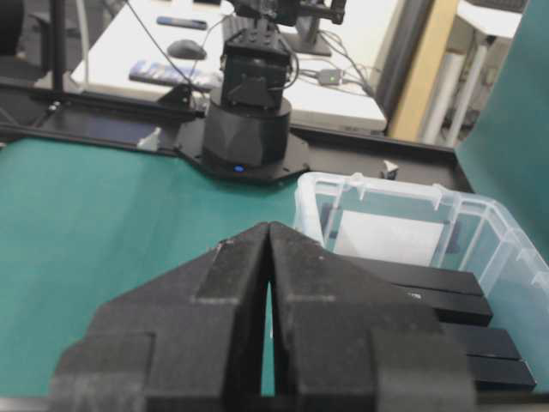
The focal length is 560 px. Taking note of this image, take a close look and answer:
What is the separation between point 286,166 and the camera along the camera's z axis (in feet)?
2.49

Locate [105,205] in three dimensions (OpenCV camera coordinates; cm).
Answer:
(-19.9, -1.1, 66.7)

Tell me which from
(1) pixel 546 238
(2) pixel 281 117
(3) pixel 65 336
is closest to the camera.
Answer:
(3) pixel 65 336

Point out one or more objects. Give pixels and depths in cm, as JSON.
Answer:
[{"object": "case", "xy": [313, 202], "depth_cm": 44.1}]

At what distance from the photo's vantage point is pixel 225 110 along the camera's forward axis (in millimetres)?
697

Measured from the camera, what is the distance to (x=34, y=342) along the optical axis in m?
0.48

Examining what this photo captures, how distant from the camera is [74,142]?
0.78 meters

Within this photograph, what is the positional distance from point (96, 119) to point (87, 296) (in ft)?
1.35

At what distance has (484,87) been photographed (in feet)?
9.11

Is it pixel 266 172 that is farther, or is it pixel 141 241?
pixel 266 172

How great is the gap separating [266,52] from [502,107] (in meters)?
0.34

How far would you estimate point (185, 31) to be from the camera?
1.40 meters

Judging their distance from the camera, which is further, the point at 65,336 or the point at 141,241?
the point at 141,241

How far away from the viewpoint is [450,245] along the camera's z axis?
1.617ft

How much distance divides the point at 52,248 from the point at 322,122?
681 millimetres

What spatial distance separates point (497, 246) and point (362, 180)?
4.79 inches

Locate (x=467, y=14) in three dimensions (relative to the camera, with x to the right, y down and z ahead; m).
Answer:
(0.791, -0.807, 2.241)

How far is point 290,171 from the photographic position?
2.456 ft
